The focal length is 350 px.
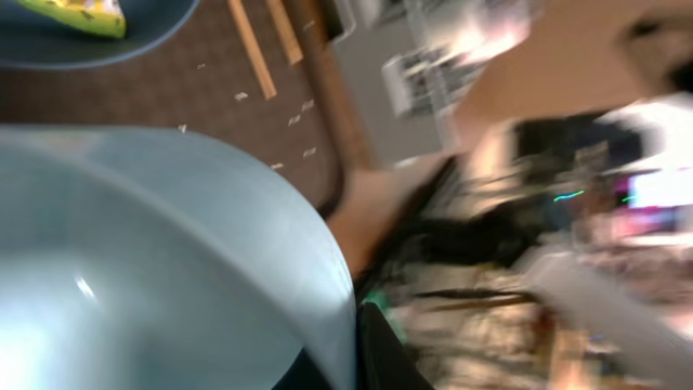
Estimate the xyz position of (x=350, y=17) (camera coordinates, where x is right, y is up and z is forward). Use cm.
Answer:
(0.1, 17.1, 33.6)

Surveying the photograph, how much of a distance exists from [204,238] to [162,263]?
0.071 m

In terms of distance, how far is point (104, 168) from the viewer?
0.214 feet

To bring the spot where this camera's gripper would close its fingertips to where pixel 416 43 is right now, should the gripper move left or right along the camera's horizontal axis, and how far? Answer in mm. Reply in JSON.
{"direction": "right", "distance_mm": 63}

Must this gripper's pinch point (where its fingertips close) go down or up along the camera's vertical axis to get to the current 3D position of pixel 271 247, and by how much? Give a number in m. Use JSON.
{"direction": "up", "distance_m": 0.022}

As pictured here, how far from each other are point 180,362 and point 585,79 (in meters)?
0.896

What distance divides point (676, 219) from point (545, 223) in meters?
2.480

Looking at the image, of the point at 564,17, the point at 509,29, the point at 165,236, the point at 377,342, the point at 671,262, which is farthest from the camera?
the point at 671,262

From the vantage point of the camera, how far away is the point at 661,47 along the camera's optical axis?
0.908ft

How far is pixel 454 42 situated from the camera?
0.397 m

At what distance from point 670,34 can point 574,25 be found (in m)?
0.530

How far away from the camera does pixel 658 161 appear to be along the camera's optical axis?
2219 mm

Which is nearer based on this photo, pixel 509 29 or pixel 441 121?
pixel 441 121

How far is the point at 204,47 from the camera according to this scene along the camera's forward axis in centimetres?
25.7

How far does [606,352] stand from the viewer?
1.149 feet

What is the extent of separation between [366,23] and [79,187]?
11.62 inches

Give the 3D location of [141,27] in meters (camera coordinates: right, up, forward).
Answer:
(-0.118, 0.096, 0.198)

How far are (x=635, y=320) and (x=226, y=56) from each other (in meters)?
0.444

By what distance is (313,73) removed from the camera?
1.133 ft

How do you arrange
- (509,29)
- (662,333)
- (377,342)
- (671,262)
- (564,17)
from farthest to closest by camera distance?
(671,262)
(564,17)
(509,29)
(662,333)
(377,342)

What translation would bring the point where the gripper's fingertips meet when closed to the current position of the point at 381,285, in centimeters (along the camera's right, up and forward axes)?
(4.0, -7.3, 32.5)

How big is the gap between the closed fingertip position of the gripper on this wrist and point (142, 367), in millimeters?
79

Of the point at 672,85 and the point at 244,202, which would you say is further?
the point at 672,85

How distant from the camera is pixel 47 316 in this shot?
4.40 inches

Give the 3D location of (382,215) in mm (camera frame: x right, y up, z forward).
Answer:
(42, -24, 445)

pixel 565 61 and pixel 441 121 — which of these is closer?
pixel 441 121

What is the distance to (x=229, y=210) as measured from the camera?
0.076 meters
